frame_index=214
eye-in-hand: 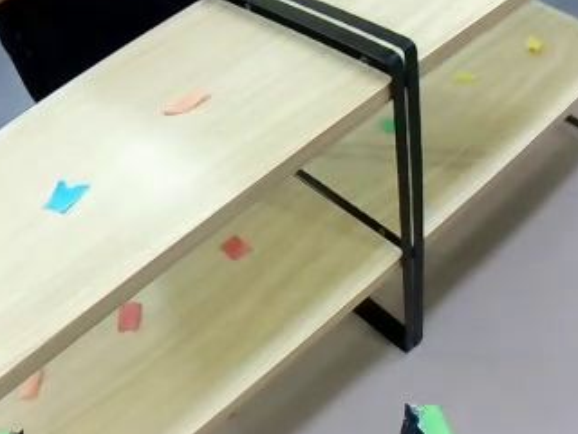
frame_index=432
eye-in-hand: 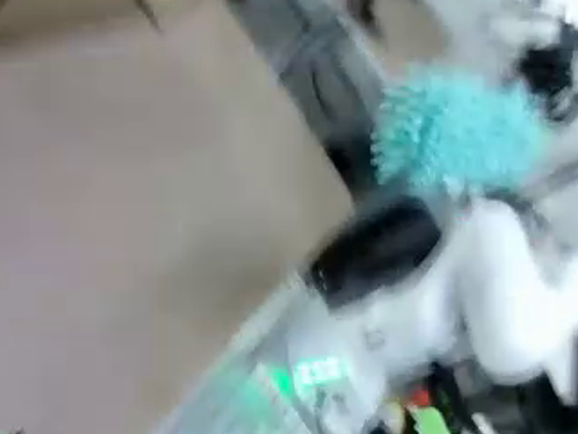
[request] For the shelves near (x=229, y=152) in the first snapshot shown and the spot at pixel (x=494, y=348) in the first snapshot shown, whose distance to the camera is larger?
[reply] The spot at pixel (x=494, y=348) in the first snapshot shown.
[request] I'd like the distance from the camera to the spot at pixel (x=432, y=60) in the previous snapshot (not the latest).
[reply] Its depth is about 41.9 cm.
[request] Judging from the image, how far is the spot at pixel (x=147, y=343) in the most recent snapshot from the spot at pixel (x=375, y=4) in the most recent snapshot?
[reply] Straight line: 184.0 cm.
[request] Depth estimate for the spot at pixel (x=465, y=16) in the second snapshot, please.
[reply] Roughly 296.8 cm.
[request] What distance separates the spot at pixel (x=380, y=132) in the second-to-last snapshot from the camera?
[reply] Somewhere near 63.8 cm.
